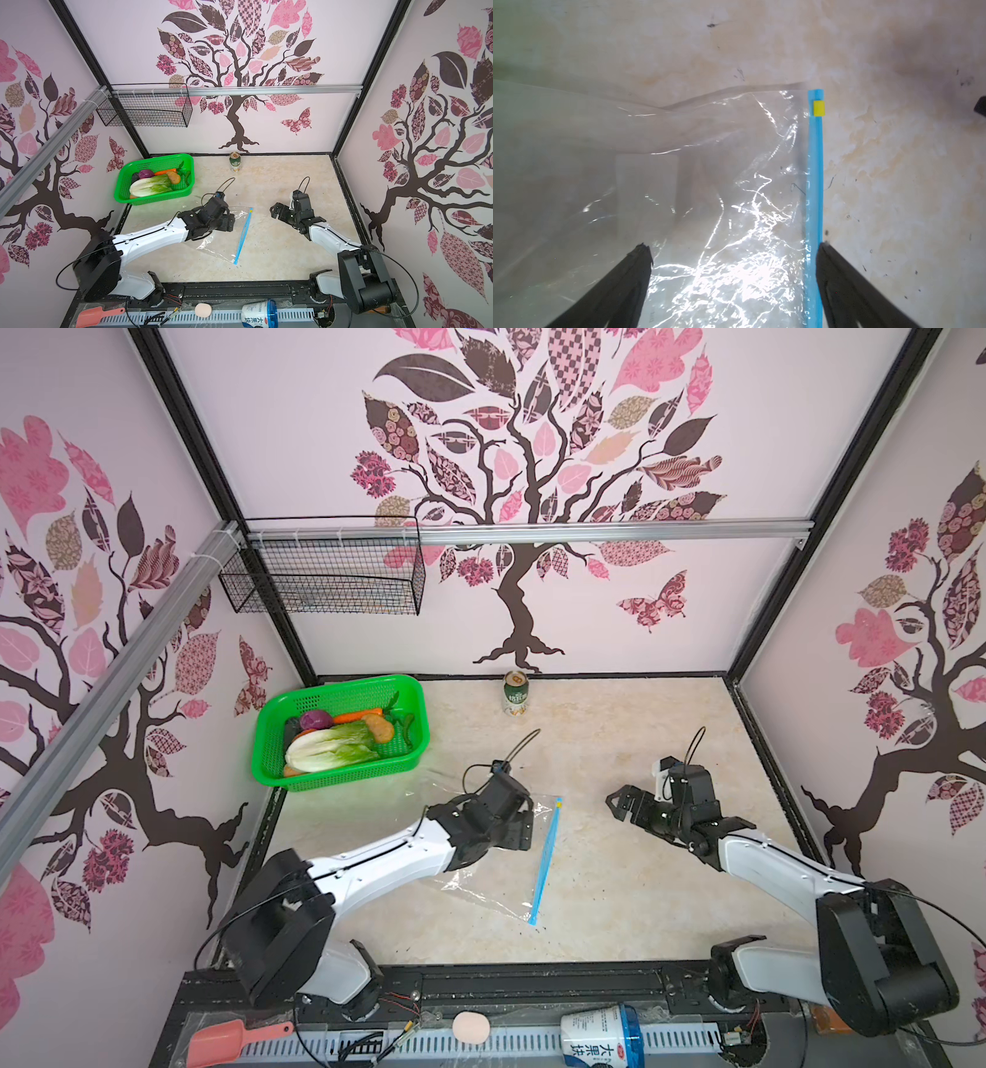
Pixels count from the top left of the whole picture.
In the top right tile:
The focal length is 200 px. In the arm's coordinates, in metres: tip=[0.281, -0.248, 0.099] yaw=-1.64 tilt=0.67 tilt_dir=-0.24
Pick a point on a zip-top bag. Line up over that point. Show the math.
Zip-top bag: at (715, 190)
Where the gripper would land: (715, 223)
Error right in the picture: about -0.001 m
Error up in the picture: about 0.028 m
Picture right, in the arm's axes = (cos(yaw), sin(yaw)) = (cos(-1.64), sin(-1.64)) = (-0.069, -0.998)
Picture up, in the arm's axes = (-sin(yaw), cos(yaw)) = (0.998, -0.069)
Move = error right * picture right + error up * picture up = -0.001 * (-0.069, -0.998) + 0.028 * (0.998, -0.069) = (0.028, -0.001) m
New position = tip + move = (0.281, -0.248) + (0.028, -0.001) = (0.309, -0.249) m
Distance to move = sqrt(0.028^2 + (-0.001)^2) = 0.028 m
Lined up to begin with (within 0.02 m)? 0.028 >= 0.02, so no
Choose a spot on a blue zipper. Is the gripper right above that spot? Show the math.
Blue zipper: at (815, 175)
Where the gripper would land: (715, 223)
Error right in the picture: about 0.101 m
Error up in the picture: about 0.041 m
Picture right, in the arm's axes = (cos(yaw), sin(yaw)) = (cos(-1.64), sin(-1.64)) = (-0.069, -0.998)
Picture up, in the arm's axes = (-sin(yaw), cos(yaw)) = (0.998, -0.069)
Move = error right * picture right + error up * picture up = 0.101 * (-0.069, -0.998) + 0.041 * (0.998, -0.069) = (0.034, -0.104) m
New position = tip + move = (0.281, -0.248) + (0.034, -0.104) = (0.315, -0.352) m
Distance to move = sqrt(0.034^2 + (-0.104)^2) = 0.109 m
Lined up (within 0.02 m)? 0.109 >= 0.02, so no
